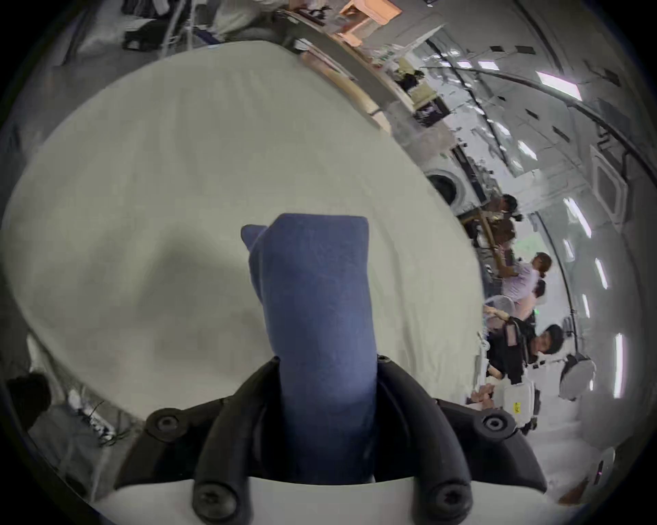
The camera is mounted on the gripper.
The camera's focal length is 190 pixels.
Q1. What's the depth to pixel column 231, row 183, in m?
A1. Approx. 0.238 m

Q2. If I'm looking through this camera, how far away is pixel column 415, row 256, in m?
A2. Approx. 0.514 m

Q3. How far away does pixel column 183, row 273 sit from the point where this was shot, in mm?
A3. Approx. 175 mm

